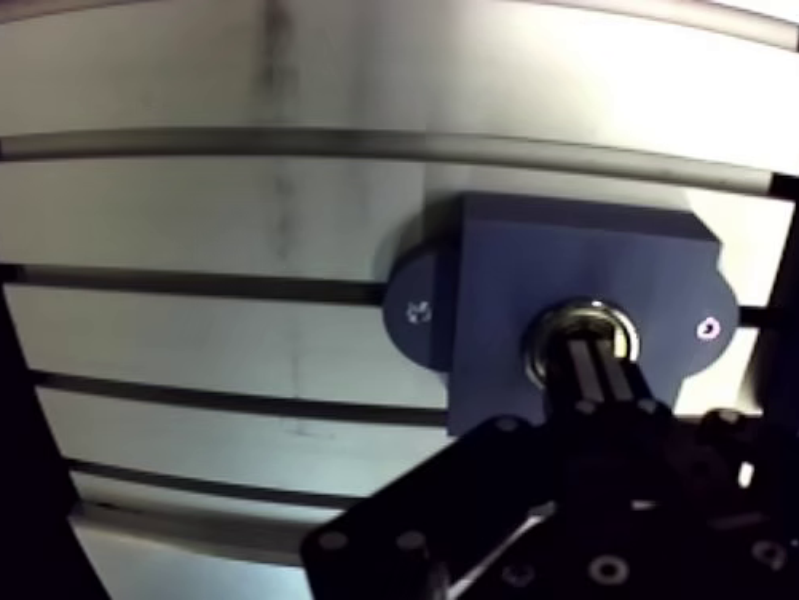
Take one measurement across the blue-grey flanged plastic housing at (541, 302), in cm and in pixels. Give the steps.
Actual span ~ 10.7 cm
Opposite edges: (385, 324), (725, 278)
Span in the image = sqrt((725 - 385)**2 + (324 - 278)**2) = 343 px
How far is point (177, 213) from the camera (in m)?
0.180
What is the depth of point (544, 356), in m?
0.174
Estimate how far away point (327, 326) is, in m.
0.202
